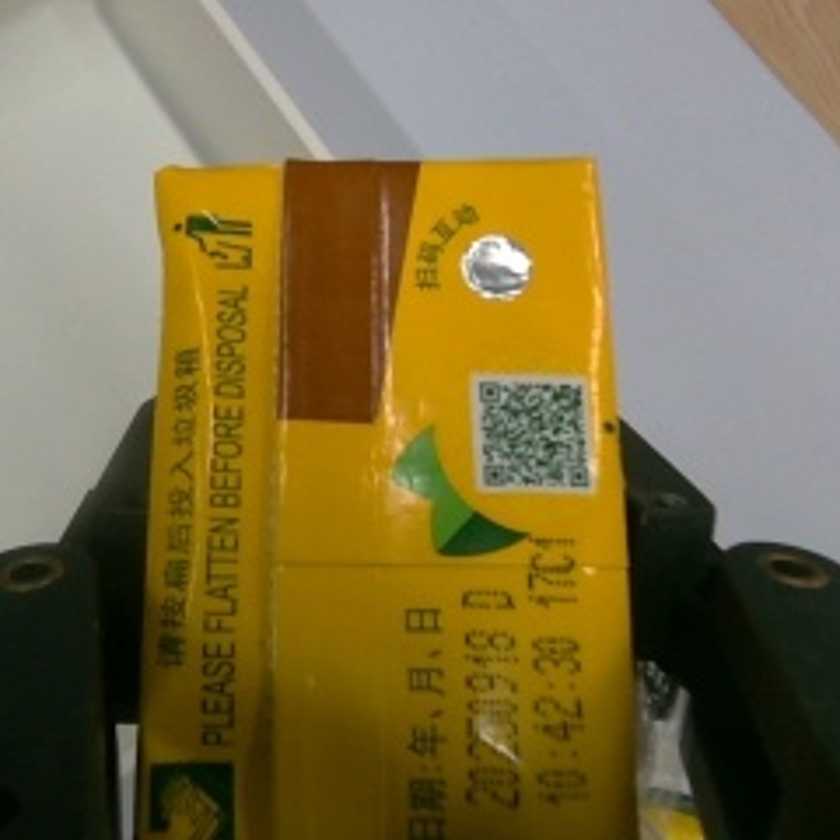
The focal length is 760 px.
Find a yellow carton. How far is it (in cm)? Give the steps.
Pixel: (383, 694)
Endpoints: (152, 500), (621, 500)
Size in pixels = 621 - 152 = 469 px
True size: about 4.5 cm
Distance = focal length * true size / size in pixels = 760 * 4.5 / 469 = 7.3 cm
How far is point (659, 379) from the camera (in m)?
0.28
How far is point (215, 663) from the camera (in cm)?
7.2
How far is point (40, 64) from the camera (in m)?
0.32
